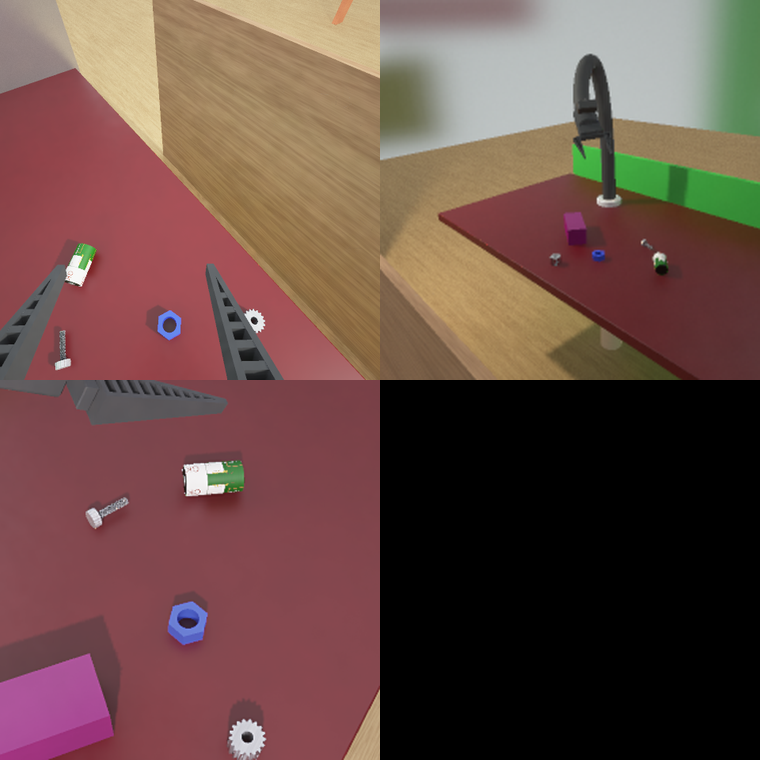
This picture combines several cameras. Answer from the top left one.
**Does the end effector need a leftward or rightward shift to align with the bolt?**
left

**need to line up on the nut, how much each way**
right: 11 millimetres / down: 239 millimetres

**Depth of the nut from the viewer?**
roughly 338 millimetres

